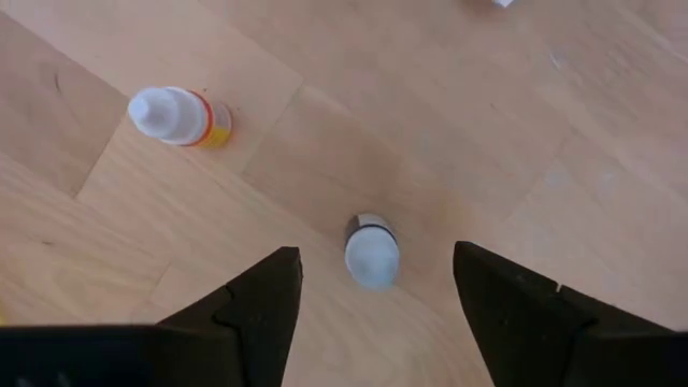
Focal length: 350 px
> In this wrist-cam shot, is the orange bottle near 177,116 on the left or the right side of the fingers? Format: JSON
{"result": "left"}
